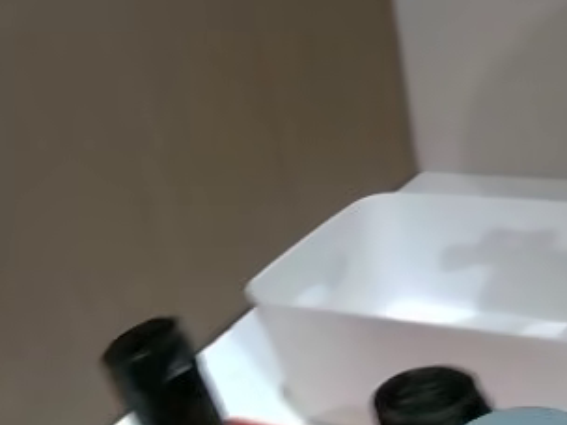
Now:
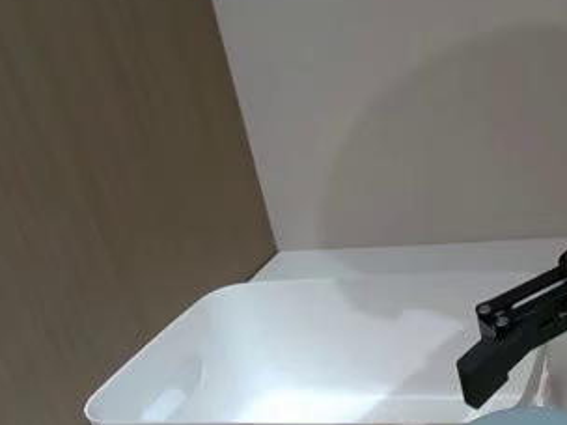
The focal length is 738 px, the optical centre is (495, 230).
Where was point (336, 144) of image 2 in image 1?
[487, 68]
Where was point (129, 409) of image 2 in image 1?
[286, 292]
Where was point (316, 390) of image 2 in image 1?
[449, 301]
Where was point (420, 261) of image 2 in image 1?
[557, 192]
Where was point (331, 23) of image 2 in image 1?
out of view
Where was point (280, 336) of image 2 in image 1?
[421, 246]
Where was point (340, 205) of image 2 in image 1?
[484, 129]
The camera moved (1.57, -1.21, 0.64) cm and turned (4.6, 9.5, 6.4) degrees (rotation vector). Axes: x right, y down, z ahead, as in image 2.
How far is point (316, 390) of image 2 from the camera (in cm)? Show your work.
In image 1: (449, 301)
Lens distortion: small
Without the rotation = (449, 301) rotated by (-4.6, -9.5, -6.4) degrees = (335, 376)
Shift in x = 335 - 316 = 19 px
Pixels from centre = 335 - 495 = -160 px
Depth = (focal length * move right - pixels from centre * move ahead) / shift = (738 * 1.57 - (-160) * 0.64) / 19 = (1158.66 - (-102.4)) / 19 = 1261.06 / 19 = 66.4 cm
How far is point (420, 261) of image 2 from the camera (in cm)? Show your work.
In image 1: (557, 192)
Lens distortion: small
Without the rotation = (557, 192) rotated by (-4.6, -9.5, -6.4) degrees = (433, 251)
Shift in x = 433 - 420 = 13 px
Pixels from centre = 433 - 495 = -62 px
Depth = (focal length * move right - pixels from centre * move ahead) / shift = (738 * 1.57 - (-62) * 0.64) / 13 = (1158.66 - (-39.68)) / 13 = 1198.34 / 13 = 92.2 cm
